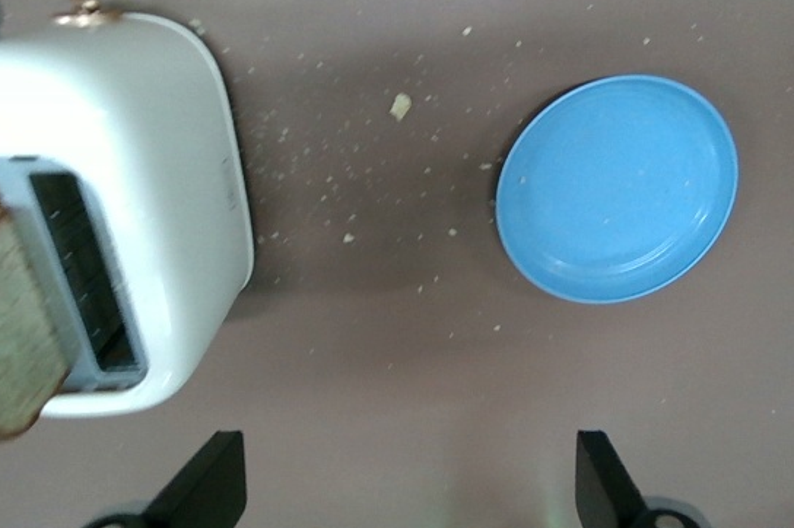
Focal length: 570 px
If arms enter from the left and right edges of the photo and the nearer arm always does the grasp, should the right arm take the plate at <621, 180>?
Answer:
Yes.
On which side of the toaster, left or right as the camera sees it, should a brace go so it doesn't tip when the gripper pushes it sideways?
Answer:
Left.
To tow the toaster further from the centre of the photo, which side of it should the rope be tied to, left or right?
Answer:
Left.
